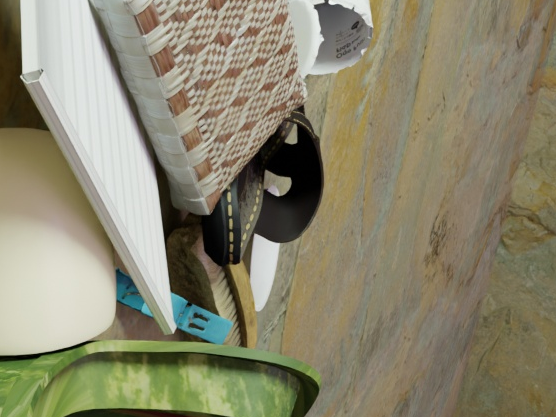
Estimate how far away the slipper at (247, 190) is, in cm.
71.3
